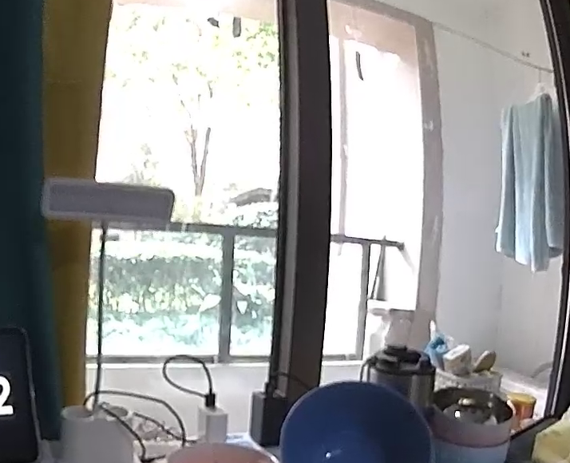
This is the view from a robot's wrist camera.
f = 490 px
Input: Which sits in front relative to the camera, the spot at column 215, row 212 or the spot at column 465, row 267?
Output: the spot at column 215, row 212
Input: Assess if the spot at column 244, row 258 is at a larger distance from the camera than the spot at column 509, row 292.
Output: no
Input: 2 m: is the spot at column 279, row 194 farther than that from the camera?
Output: no
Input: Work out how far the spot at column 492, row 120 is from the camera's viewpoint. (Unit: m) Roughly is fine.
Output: 2.7 m
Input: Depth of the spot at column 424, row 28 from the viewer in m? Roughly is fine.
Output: 2.6 m
